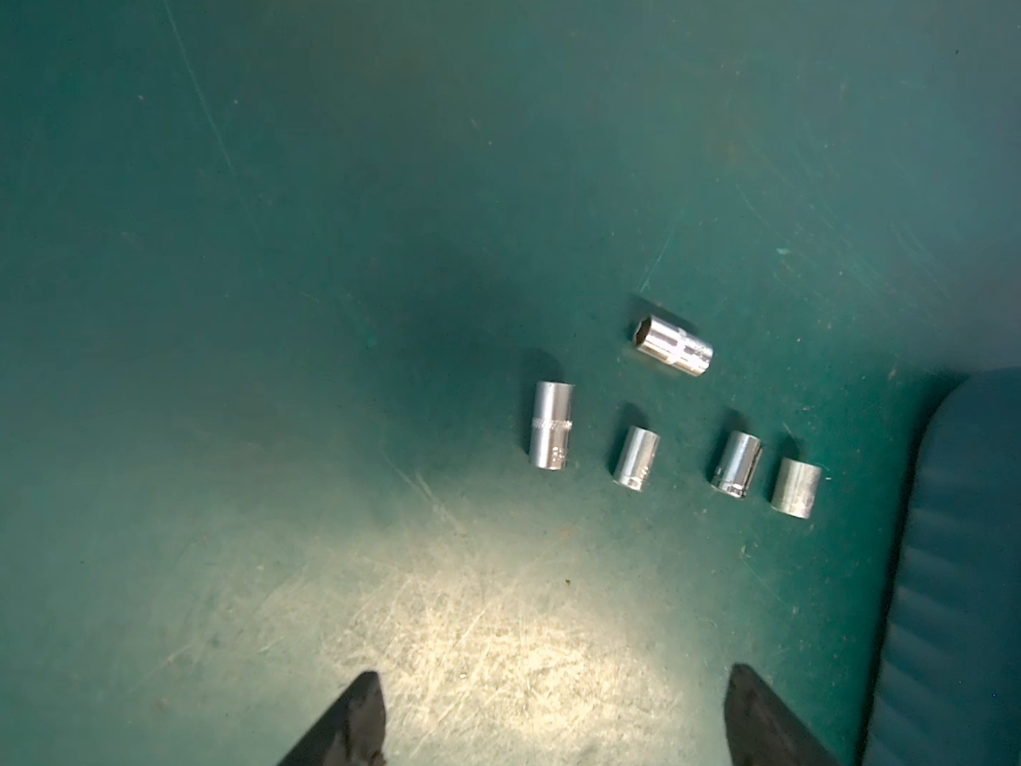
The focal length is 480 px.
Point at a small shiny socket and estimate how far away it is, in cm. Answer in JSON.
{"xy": [642, 441], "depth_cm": 15.9}
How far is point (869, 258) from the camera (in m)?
0.187
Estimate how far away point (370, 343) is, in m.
0.142
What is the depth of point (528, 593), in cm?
16.1
